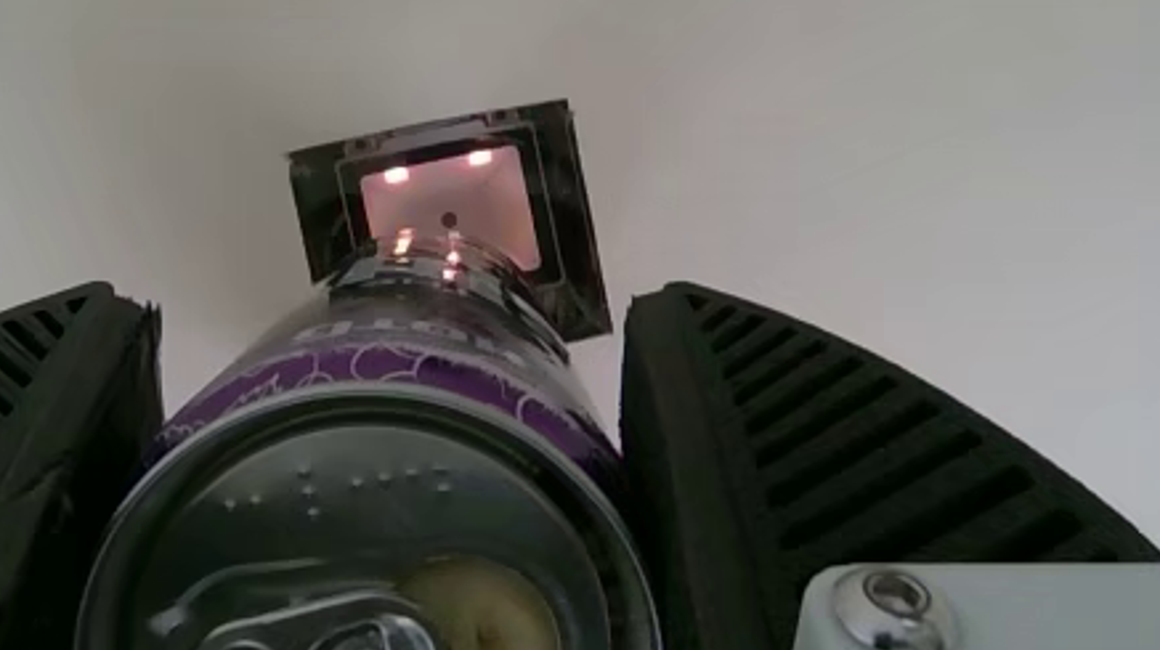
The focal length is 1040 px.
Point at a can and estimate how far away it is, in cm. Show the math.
Pixel: (367, 635)
Opposite edges: (102, 553), (635, 553)
Span in pixels = 635 - 102 = 533 px
Physical span ≈ 5.0 cm
Distance from the camera = focal length · physical span / span in pixels = 1040 · 5.0 / 533 = 9.8 cm
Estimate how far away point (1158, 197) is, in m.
0.256
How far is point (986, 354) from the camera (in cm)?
25.9
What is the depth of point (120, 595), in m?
0.097
